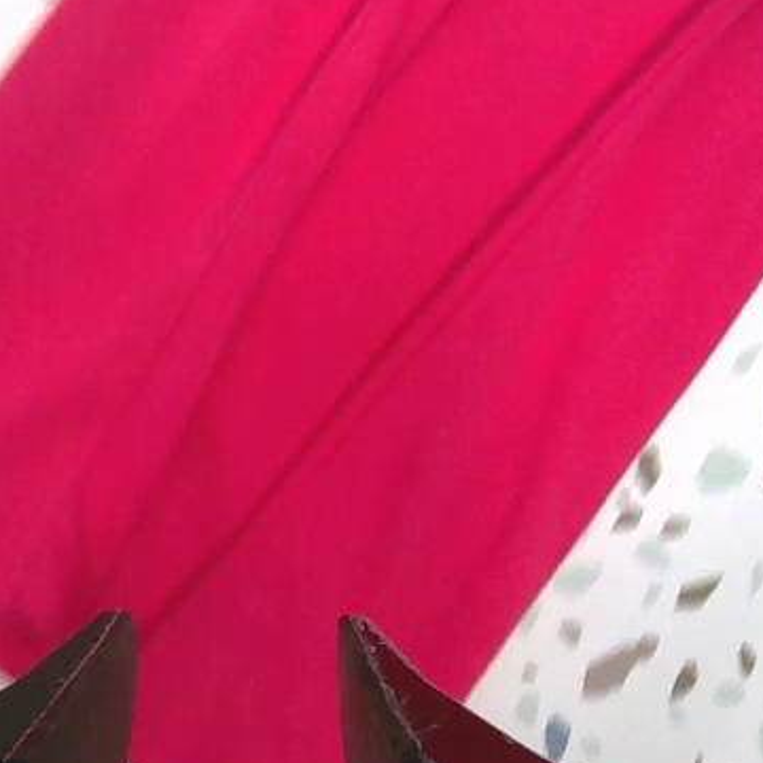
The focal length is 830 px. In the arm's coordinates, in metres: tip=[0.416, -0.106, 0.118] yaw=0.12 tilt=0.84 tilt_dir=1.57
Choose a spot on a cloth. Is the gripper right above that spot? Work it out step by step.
Cloth: pixel (282, 316)
Spot straight below the gripper: (202, 571)
Gap right in the picture: about 0.025 m
Gap up in the picture: about 0.080 m
Picture right, in the arm's axes = (cos(yaw), sin(yaw)) = (cos(0.12), sin(0.12)) = (0.993, 0.120)
Picture up, in the arm's axes = (-sin(yaw), cos(yaw)) = (-0.120, 0.993)
Move = gap right * picture right + gap up * picture up = 0.025 * (0.993, 0.120) + 0.080 * (-0.120, 0.993) = (0.015, 0.082) m
Goal = tip + move = (0.416, -0.106) + (0.015, 0.082) = (0.431, -0.024) m
Distance to move = sqrt(0.015^2 + 0.082^2) = 0.083 m
Lined up (within 0.02 m)? 0.083 >= 0.02, so no
